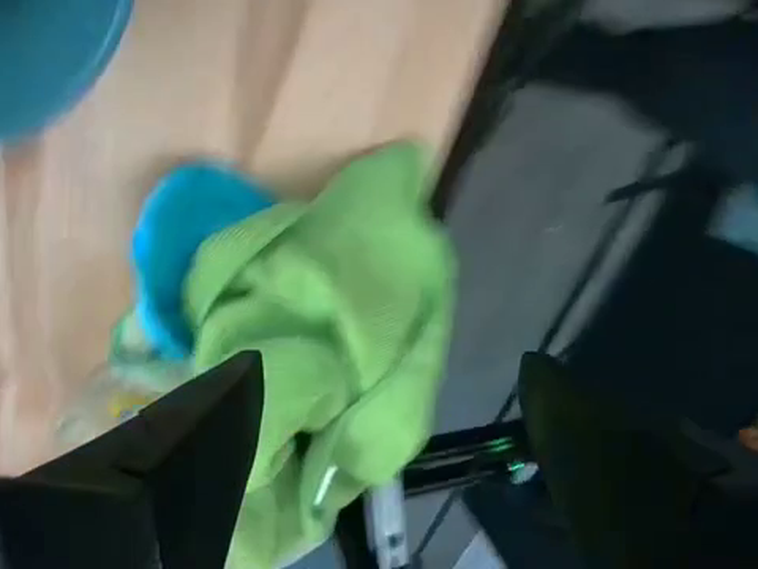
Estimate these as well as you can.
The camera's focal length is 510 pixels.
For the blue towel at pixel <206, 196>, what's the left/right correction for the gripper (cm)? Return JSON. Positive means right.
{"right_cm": -8.4}
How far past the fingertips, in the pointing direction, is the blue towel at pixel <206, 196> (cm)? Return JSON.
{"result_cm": 16.0}
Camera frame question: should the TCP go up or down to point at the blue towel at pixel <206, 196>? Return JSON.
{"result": "up"}
